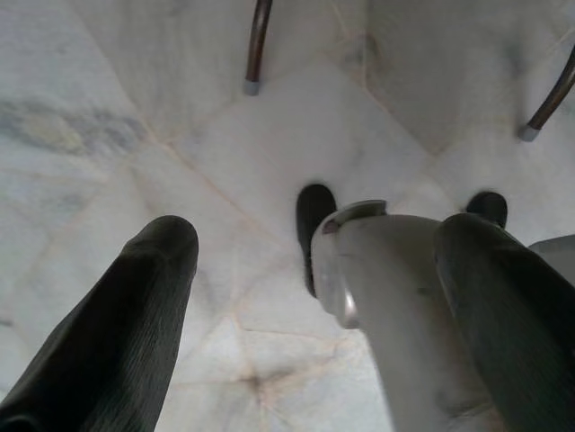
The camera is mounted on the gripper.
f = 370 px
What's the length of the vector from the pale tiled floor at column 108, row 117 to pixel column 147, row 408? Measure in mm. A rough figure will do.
598 mm
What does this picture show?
Two dark gripper fingers reach over a pale marble-like floor, with a light grey curved object with dark feet below them and two thin brown legs with grey tips near the top.
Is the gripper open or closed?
It is open.
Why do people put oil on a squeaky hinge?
Oil reduces the friction between the moving parts, which stops the squeak.
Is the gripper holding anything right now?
No, it doesn't appear to be holding anything.
